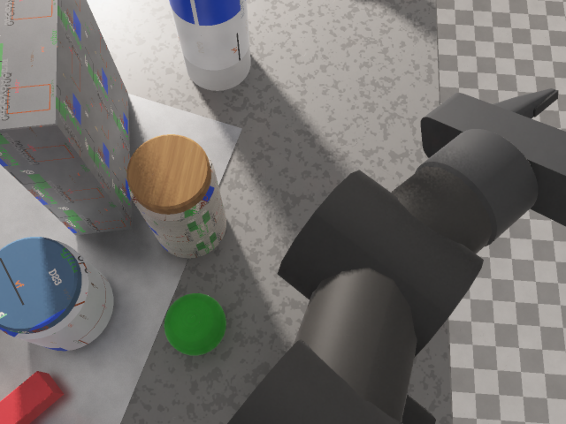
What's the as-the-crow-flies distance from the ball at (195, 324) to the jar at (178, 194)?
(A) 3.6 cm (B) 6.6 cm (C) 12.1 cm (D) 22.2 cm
(C) 12.1 cm
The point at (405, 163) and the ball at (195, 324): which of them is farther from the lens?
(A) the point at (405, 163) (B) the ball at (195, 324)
(A) the point at (405, 163)
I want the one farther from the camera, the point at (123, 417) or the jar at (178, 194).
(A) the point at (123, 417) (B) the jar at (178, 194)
(A) the point at (123, 417)
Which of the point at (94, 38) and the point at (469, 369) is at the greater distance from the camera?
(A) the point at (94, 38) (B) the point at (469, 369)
(B) the point at (469, 369)
